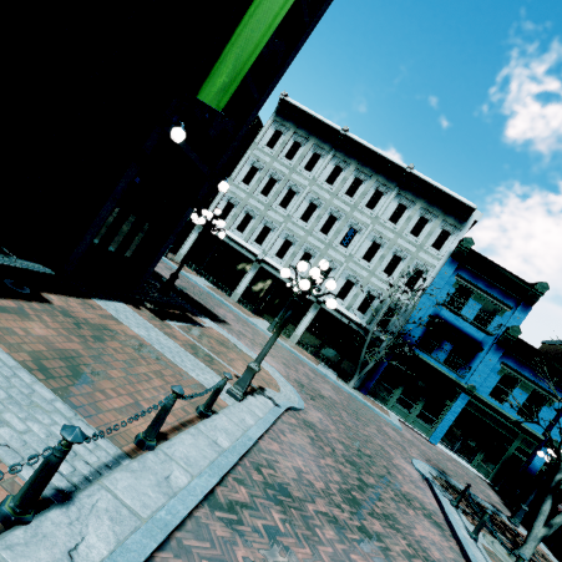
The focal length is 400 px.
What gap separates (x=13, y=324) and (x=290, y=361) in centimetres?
1449

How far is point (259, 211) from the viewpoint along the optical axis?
91.2 feet

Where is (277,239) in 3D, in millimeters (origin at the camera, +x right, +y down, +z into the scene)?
(-234, -2745, 27516)

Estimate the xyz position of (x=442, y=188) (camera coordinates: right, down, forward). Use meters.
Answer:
(10.14, -5.70, 25.18)

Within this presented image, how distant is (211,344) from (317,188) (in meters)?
17.9

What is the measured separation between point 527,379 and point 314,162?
19079 mm

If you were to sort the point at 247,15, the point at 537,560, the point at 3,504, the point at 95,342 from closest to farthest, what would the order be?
the point at 3,504 → the point at 95,342 → the point at 247,15 → the point at 537,560

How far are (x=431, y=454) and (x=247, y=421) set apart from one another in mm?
15964

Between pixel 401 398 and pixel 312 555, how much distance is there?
20.6 meters

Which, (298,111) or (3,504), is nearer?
(3,504)

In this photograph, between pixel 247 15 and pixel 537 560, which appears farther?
pixel 537 560

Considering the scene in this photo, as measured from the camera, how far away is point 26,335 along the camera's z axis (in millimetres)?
5844

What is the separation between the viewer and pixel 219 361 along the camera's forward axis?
10.9m

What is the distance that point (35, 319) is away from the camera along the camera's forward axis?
6.49m

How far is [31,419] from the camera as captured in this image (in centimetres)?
420

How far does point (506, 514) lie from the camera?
17.4m

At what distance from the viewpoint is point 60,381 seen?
5239mm

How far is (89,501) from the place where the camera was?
362cm

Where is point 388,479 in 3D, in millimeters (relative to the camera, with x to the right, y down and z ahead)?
(3037, 5619, 10905)

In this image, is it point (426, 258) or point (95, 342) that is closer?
point (95, 342)

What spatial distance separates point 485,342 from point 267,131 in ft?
65.8

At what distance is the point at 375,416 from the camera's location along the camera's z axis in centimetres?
1991

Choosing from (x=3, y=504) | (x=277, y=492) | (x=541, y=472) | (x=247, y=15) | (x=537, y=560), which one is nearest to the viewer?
(x=3, y=504)
